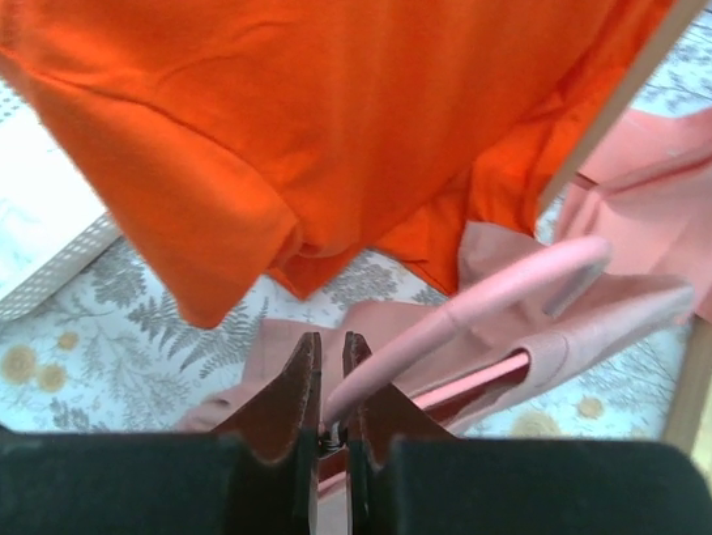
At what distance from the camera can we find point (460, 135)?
0.401 metres

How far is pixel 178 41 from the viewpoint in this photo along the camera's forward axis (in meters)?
0.153

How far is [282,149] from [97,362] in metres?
0.382

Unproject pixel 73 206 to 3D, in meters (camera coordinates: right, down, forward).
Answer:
(-0.269, -0.059, 0.480)

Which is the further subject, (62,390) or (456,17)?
(62,390)

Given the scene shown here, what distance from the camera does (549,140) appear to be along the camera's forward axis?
0.457 meters

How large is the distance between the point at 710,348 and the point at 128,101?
0.472 meters

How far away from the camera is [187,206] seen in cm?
19.6

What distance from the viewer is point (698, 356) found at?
443 mm

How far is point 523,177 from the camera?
1.544 ft

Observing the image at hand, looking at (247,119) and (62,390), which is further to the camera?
(62,390)

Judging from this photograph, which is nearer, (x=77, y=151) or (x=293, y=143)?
(x=77, y=151)

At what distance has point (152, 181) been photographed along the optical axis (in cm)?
17.8

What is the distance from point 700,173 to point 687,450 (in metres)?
0.419

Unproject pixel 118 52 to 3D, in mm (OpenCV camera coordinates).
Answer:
(-66, -59, 141)

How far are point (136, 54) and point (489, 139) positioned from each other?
36.1 cm

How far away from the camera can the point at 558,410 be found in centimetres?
45.9
